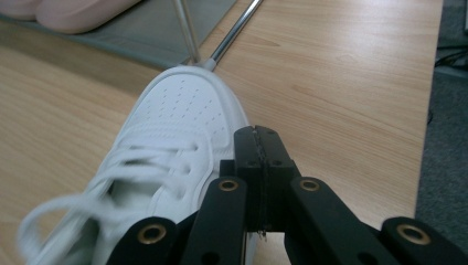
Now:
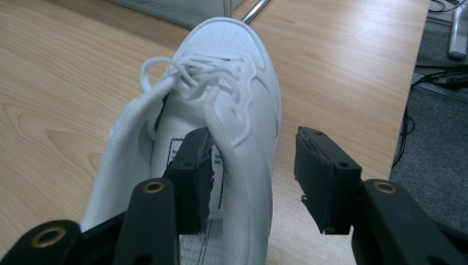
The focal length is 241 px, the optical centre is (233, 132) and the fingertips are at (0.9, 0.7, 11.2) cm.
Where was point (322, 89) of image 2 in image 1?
[316, 138]
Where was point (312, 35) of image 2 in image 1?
[301, 61]
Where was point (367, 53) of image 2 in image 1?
[368, 79]
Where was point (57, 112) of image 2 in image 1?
[5, 194]
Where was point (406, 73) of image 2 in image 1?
[420, 104]
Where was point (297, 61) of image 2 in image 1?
[284, 99]
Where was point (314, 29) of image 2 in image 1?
[303, 52]
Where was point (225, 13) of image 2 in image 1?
[190, 53]
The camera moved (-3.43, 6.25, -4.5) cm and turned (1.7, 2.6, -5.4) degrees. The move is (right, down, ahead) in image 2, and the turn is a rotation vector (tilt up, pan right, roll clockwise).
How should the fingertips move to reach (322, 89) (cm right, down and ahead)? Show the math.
Match in image 1: (316, 138)
Lens distortion: small
Corrected for the turn = (316, 138) rotated by (-1.7, -2.6, 5.4) degrees = (303, 152)
Shift in y = 152 - 89 = 63 px
Pixels from centre = 152 - 132 = 20 px
Depth = (focal length * move down - pixels from centre * move ahead) / shift = (241 * 6.25 - 20 * (-4.5)) / 63 = (1506.25 - (-90)) / 63 = 1596.25 / 63 = 25.3 cm
Right of the camera = (x - centre x) * depth / focal length = (322 - 233) * 25.3 / 241 = 9.3 cm
Down from the camera = (y - centre y) * depth / focal length = (89 - 132) * 25.3 / 241 = -4.5 cm
From the fingertips = (right, down, depth) - fingertips = (9.3, -4.5, 25.3) - (0.9, 0.7, 11.2) = (8.4, -5.2, 14.1) cm
Between the fingers? no
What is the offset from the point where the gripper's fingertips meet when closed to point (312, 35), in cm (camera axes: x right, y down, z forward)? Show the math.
Match in image 1: (301, 61)
Lens distortion: small
Corrected for the turn = (301, 61) rotated by (-1.7, -2.6, 5.4) degrees = (295, 76)
Shift in y = 76 - 35 = 41 px
Pixels from centre = 76 - 132 = -56 px
Depth = (focal length * move down - pixels from centre * move ahead) / shift = (241 * 6.25 - (-56) * (-4.5)) / 41 = (1506.25 - 252) / 41 = 1254.25 / 41 = 30.6 cm
Right of the camera = (x - centre x) * depth / focal length = (312 - 233) * 30.6 / 241 = 10.0 cm
Down from the camera = (y - centre y) * depth / focal length = (35 - 132) * 30.6 / 241 = -12.3 cm
From the fingertips = (right, down, depth) - fingertips = (10.0, -12.3, 30.6) - (0.9, 0.7, 11.2) = (9.1, -13.0, 19.4) cm
Between the fingers? no
